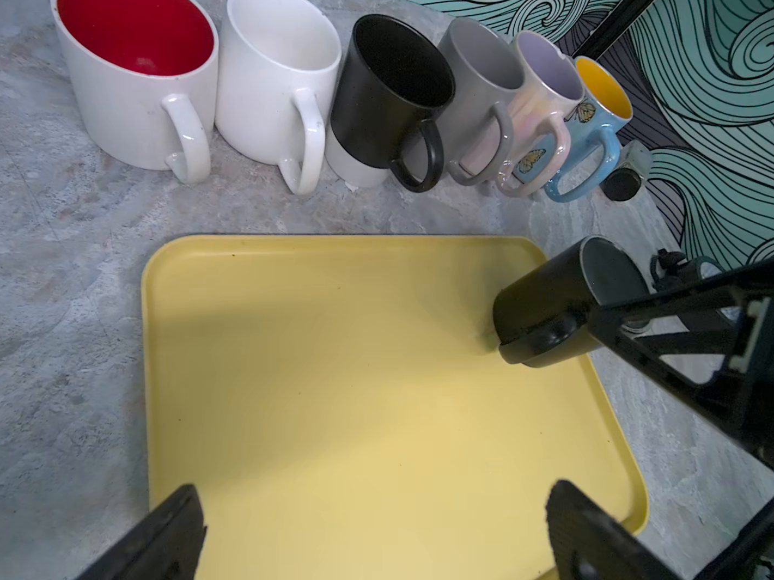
As viewed from the wrist camera, by how much is the white mug at (135, 30) above or below the gripper's line? [m] Number only. Use signs: + is up. 0.122
Does the end effector need a leftward or rightward shift to align with the black mug at (546, 296)? right
Does the yellow tray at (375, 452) lie closer than 0.4 m to the tips of the claw? Answer yes or no. Yes.
